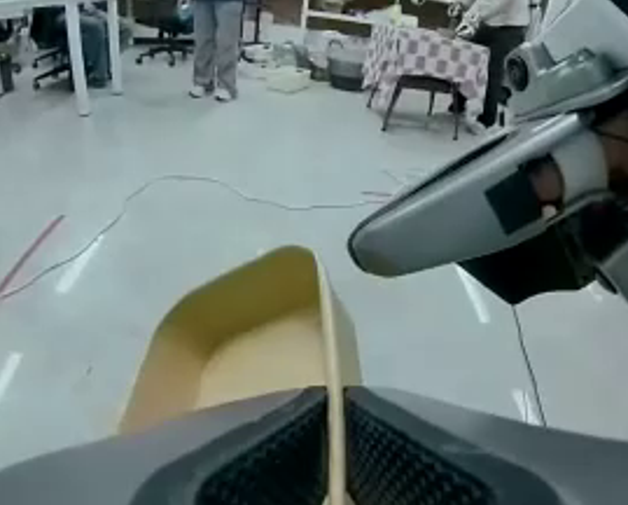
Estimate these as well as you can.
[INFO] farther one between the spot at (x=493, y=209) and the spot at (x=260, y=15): the spot at (x=260, y=15)
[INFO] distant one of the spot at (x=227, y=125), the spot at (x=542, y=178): the spot at (x=227, y=125)
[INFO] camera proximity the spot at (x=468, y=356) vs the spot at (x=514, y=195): the spot at (x=514, y=195)
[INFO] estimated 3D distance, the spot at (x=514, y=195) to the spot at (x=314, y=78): 3342 millimetres
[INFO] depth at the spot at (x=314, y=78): 3044 millimetres
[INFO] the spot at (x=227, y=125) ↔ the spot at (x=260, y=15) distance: 2703 millimetres
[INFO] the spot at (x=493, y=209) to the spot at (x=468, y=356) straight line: 930 millimetres
